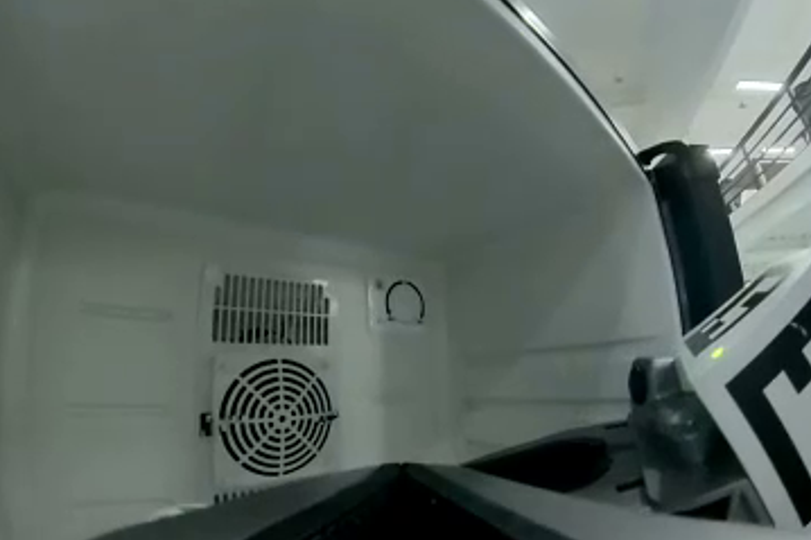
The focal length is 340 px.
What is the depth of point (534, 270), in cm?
27.4
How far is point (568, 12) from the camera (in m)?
3.882
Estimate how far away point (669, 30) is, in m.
3.690
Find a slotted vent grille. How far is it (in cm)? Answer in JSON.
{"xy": [254, 308], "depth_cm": 22.9}
